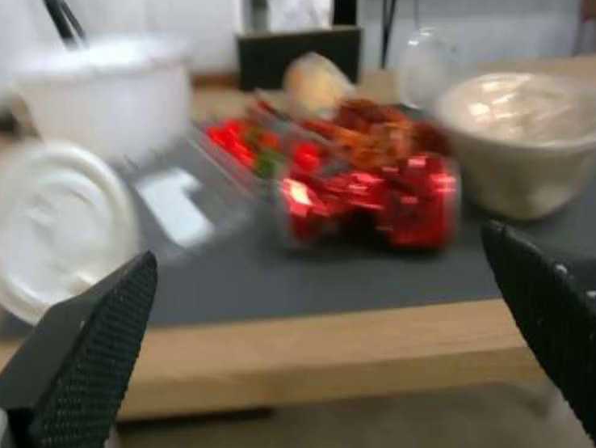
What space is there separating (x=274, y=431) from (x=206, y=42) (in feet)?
2.51

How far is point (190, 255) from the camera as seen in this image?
0.980ft

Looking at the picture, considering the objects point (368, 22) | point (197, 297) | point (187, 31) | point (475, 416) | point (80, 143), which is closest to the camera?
point (197, 297)

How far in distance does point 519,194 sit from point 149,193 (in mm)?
323

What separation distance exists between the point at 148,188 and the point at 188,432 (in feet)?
2.74

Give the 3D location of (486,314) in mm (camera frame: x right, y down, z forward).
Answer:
(115, 42, 243)

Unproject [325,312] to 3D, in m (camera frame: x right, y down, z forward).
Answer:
(0.017, 0.042, 0.250)

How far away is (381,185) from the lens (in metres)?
0.28

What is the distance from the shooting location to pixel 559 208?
333 millimetres

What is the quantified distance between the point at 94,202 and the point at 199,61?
22.03 inches

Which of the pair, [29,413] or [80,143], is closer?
[29,413]

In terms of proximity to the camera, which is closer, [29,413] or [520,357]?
[29,413]

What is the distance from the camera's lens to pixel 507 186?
307 millimetres

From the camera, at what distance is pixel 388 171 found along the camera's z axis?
0.920 ft

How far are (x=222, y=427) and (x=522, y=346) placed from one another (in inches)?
38.97

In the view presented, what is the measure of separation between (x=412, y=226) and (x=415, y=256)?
0.02m

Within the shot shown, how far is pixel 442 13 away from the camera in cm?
279.5

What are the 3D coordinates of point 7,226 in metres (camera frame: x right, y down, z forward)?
(-0.161, 0.001, 0.212)

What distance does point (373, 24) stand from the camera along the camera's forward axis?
2735mm

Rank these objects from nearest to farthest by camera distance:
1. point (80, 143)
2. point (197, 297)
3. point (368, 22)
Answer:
1. point (197, 297)
2. point (80, 143)
3. point (368, 22)

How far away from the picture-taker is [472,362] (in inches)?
8.81

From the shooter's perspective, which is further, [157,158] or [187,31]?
[187,31]

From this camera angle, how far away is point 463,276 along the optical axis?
0.894 ft
